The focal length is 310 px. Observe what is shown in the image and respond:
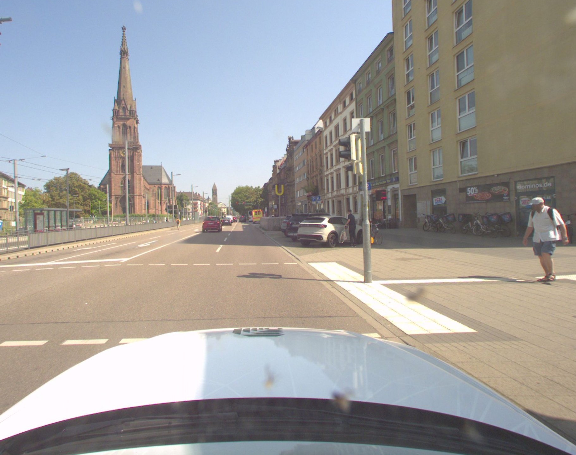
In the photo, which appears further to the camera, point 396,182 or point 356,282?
point 396,182

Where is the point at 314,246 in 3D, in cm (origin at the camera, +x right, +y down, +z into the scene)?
(113, 85, 1479)

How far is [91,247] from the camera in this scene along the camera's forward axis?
16.6 m

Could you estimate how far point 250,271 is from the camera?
8181 mm

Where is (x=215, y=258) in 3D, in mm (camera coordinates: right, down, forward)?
(-2627, 1078, 10649)

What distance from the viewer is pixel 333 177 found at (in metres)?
46.9

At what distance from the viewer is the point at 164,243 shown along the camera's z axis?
1694 centimetres

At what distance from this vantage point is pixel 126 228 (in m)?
26.9

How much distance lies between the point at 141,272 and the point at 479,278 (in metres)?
8.19

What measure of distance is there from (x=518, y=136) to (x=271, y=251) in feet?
44.3

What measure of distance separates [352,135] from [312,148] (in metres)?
53.1

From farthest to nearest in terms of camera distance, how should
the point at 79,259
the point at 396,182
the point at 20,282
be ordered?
the point at 396,182 → the point at 79,259 → the point at 20,282

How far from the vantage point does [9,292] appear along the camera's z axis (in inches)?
221

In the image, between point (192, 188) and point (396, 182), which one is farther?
point (192, 188)

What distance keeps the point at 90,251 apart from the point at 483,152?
21577 mm

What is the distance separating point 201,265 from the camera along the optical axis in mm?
9031

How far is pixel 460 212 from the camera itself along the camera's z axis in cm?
2067

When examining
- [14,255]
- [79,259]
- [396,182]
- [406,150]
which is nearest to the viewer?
[79,259]

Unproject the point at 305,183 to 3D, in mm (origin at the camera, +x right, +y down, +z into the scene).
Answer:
(3260, -9137, 64684)

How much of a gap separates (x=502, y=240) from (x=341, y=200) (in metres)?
27.2

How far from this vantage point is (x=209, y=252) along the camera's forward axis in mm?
12527

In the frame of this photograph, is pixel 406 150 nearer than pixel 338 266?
No

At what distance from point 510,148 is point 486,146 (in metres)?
1.54
